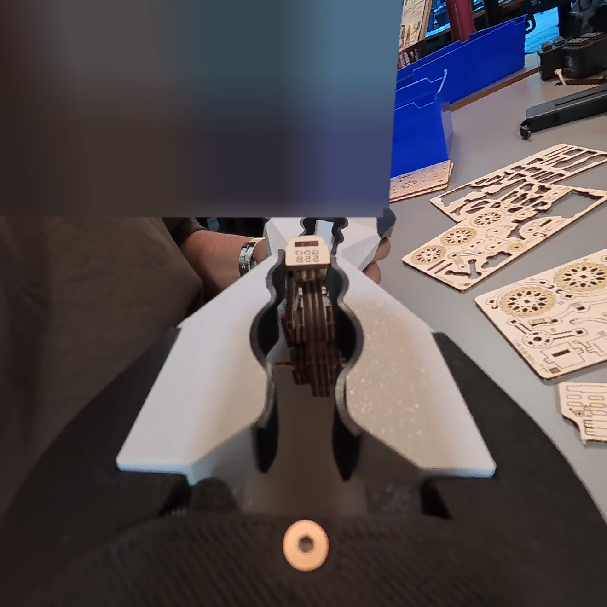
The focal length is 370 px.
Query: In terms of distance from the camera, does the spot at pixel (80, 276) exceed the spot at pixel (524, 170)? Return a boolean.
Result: false
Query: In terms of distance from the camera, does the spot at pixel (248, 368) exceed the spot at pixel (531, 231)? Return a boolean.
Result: false
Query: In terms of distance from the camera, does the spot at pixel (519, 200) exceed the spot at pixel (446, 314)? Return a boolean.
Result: true
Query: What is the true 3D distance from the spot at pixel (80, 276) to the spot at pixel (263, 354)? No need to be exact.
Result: 16cm
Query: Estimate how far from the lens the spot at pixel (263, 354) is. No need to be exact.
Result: 11cm
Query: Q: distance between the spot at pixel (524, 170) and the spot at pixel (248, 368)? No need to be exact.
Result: 46cm
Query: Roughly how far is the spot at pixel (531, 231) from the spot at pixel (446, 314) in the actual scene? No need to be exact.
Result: 12cm
